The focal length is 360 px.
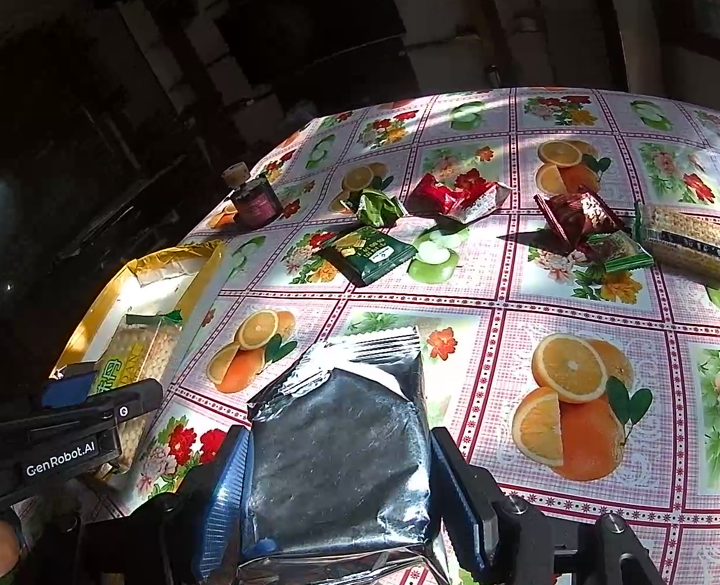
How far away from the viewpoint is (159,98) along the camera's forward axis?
2607 millimetres

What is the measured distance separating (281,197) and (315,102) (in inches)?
92.65

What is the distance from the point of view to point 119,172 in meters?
2.822

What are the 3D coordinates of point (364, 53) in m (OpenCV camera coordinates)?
(0.059, -1.663, 2.089)

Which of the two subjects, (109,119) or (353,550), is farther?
(109,119)

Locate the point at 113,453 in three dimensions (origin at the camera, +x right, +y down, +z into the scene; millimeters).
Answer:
(-103, 65, 113)

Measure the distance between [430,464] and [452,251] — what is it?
226mm

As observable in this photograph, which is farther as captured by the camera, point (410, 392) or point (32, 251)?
point (32, 251)

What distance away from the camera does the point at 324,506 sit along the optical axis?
0.271ft

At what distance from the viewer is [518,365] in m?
0.196

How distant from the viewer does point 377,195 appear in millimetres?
353

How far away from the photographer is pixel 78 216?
2459 millimetres

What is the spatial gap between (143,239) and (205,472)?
206.7 centimetres

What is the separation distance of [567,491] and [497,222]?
236 millimetres

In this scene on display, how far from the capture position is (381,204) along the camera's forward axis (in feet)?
1.175

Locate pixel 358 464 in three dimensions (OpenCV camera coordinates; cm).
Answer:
(0.0, 4.8, 9.2)

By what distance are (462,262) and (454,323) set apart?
0.212 feet

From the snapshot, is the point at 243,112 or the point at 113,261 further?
the point at 243,112

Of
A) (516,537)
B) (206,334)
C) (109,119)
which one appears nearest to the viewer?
(516,537)

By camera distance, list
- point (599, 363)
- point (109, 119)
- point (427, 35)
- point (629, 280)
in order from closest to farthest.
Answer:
point (599, 363) → point (629, 280) → point (427, 35) → point (109, 119)

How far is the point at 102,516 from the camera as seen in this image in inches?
7.71

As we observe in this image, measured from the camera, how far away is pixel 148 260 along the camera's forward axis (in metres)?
0.440

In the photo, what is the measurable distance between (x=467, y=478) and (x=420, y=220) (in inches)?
11.71
